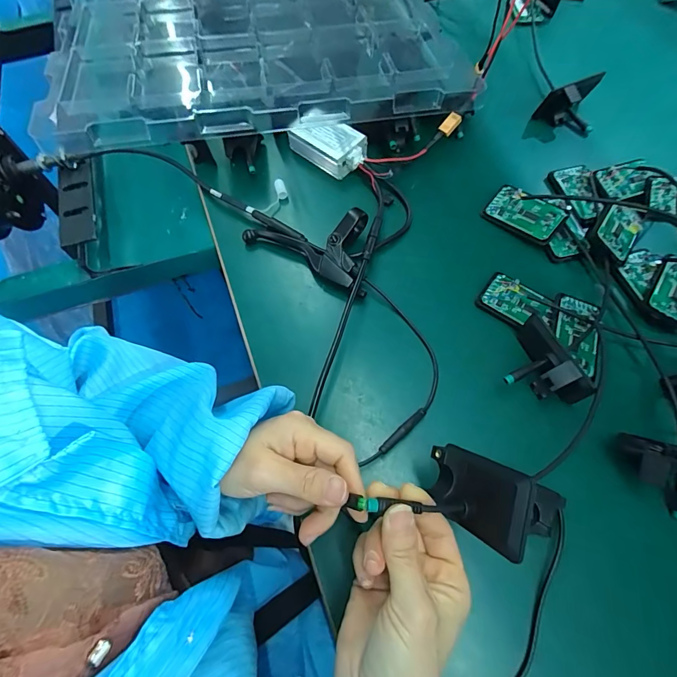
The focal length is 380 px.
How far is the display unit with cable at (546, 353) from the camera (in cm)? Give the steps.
Opposite edges: (517, 336), (596, 376)
Real span: about 7.9 cm
Span in the image = sqrt((596 - 517)^2 + (376 - 336)^2) = 89 px
Distance = focal length * real span / span in the image = 380 * 7.9 / 89 = 33.7 cm
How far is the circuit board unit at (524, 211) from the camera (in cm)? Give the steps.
Opposite edges: (492, 199), (557, 229)
Real span: about 8.0 cm
Span in the image = sqrt((557 - 492)^2 + (229 - 199)^2) = 72 px
Distance = focal length * real span / span in the image = 380 * 8.0 / 72 = 42.2 cm
